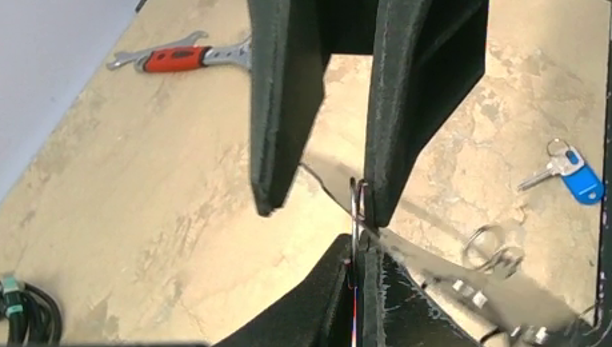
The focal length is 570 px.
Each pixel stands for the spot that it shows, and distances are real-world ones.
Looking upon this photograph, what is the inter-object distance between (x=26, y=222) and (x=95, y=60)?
0.297 metres

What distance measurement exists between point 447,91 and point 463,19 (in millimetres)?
20

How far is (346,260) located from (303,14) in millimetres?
62

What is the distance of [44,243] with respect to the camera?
2.232 feet

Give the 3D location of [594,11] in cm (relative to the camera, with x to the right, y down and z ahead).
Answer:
(26.4, -14.9, 48.5)

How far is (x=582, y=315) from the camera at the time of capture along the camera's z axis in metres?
0.346

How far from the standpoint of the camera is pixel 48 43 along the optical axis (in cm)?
86.2

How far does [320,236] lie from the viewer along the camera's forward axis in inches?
19.35

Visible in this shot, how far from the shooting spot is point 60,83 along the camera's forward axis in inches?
34.58

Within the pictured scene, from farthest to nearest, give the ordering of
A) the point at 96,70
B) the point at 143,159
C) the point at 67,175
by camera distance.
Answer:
the point at 96,70 → the point at 67,175 → the point at 143,159

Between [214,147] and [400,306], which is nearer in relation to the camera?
[400,306]

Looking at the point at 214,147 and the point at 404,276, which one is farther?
the point at 214,147

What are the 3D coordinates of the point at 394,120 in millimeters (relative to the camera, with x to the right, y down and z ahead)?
(20, -12, 125)

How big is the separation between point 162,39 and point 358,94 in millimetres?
387

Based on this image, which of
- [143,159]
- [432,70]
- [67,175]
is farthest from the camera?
[67,175]

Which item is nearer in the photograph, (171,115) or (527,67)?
(527,67)

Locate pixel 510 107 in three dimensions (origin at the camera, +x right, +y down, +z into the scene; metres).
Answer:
(0.175, -0.056, 0.470)

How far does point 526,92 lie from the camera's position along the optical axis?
18.50 inches

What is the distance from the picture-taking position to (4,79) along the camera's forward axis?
2.671ft

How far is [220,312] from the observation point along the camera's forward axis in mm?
498

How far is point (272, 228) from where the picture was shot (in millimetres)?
525

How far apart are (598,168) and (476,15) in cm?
29.8

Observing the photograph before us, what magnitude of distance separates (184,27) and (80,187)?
269 millimetres
